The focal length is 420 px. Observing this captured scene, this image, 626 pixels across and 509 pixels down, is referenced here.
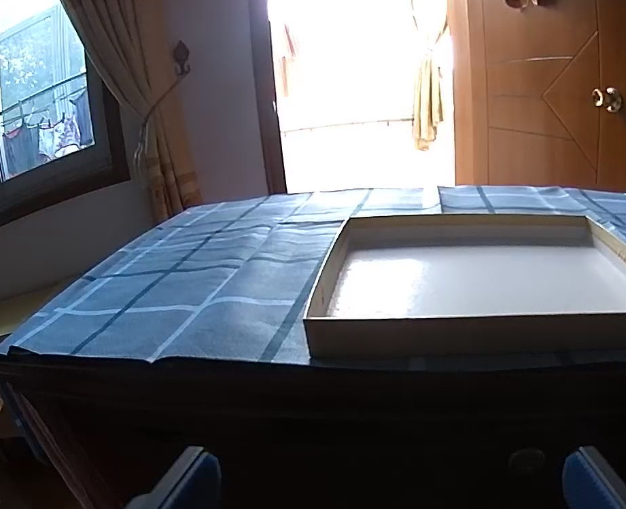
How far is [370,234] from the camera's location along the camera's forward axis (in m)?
0.554

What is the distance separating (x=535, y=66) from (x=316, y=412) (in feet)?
4.254

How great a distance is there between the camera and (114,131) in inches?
58.46

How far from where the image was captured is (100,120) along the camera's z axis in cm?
150.9

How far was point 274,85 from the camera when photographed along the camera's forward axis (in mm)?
1486

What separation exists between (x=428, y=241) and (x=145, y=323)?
1.147 ft

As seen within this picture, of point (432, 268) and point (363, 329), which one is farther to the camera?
point (432, 268)

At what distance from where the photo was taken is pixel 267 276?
480 mm

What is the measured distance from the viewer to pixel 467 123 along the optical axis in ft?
5.426

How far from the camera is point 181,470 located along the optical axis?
94mm

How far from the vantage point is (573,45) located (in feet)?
3.059

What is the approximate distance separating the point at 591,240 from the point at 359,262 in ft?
0.999

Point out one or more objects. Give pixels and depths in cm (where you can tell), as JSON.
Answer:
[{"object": "shallow tray", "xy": [497, 338], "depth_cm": 27.8}, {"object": "open wooden door", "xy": [545, 94], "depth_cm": 111.4}, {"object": "round knob", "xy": [528, 461], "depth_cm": 28.3}, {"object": "tied-back curtain", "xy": [124, 39], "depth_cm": 128.2}, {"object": "blue checked cloth", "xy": [185, 291]}, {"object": "dark bench", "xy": [334, 413], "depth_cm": 30.9}]

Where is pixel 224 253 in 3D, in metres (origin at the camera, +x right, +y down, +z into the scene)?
(-0.125, -0.004, 0.590)

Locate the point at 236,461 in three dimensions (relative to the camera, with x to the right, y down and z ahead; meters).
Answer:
(-0.078, 0.189, 0.361)

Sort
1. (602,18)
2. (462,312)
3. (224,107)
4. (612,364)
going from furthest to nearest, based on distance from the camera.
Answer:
(224,107) → (602,18) → (462,312) → (612,364)

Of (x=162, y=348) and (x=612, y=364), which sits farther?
(x=162, y=348)

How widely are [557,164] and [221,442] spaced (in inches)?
48.38
